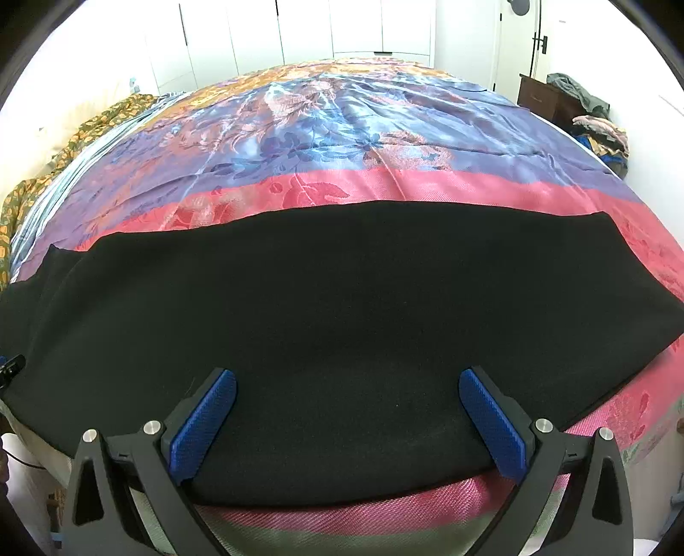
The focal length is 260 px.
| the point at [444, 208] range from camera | 15.5 cm |
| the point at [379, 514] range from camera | 7.2 cm |
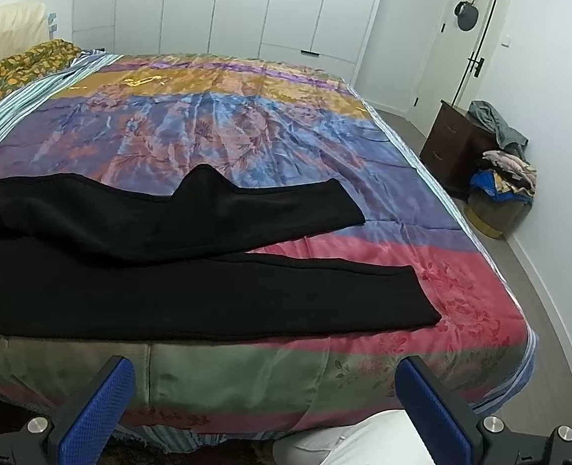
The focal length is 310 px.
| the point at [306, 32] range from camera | 207.4 cm |
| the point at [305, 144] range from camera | 79.9 cm |
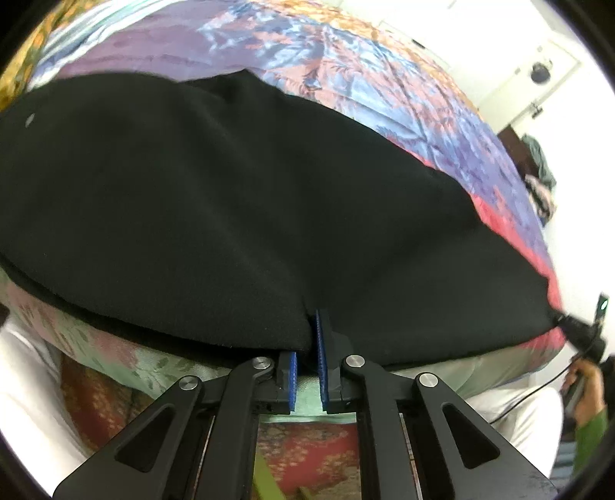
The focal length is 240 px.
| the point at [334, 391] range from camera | 6.8 cm |
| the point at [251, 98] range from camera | 17.8 cm |
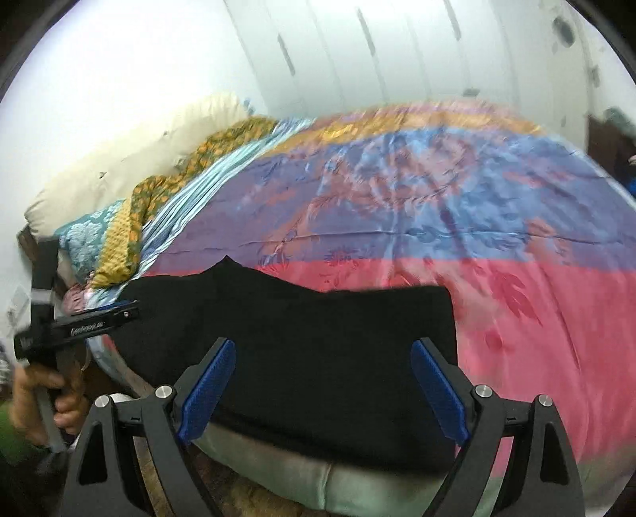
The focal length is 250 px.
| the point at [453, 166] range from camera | 44.5 cm |
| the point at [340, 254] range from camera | 36.4 cm |
